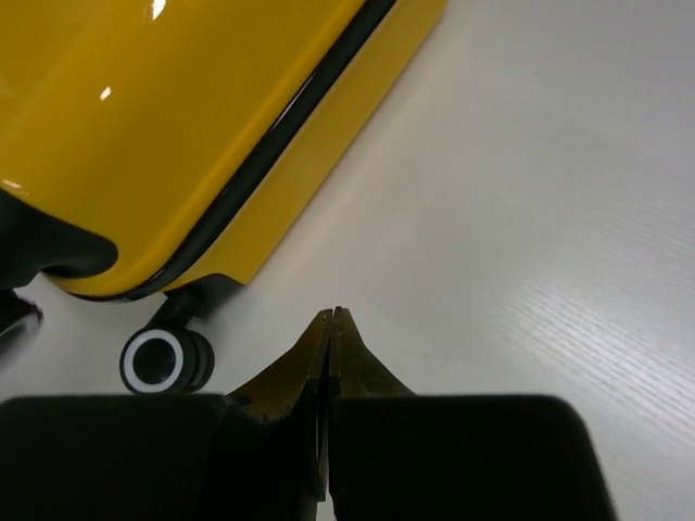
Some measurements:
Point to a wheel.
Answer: (163, 360)
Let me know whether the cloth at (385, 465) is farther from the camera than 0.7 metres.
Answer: I can't find the cloth in this picture.
